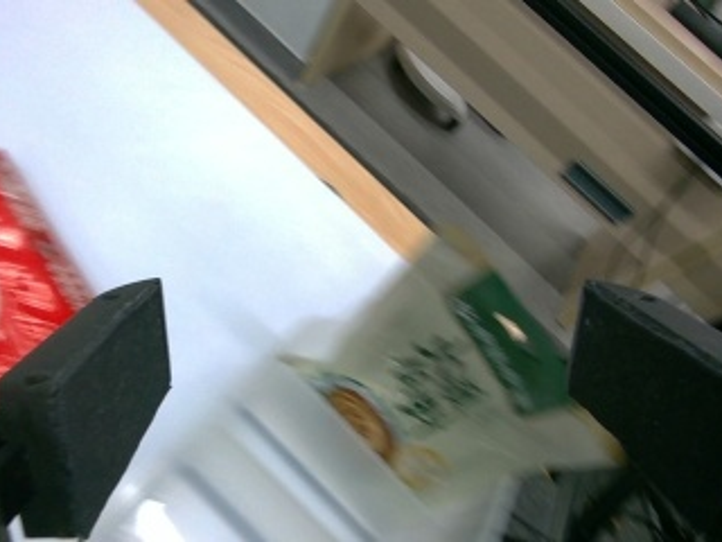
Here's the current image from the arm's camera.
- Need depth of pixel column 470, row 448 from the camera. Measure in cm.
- Approximately 27.4 cm.
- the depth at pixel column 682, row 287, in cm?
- Maybe 134.9 cm.
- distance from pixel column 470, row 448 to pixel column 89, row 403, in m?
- ~0.243 m
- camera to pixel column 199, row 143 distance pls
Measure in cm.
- 40.8 cm.
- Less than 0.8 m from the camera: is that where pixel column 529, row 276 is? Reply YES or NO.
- NO
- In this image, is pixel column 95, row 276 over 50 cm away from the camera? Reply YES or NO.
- NO
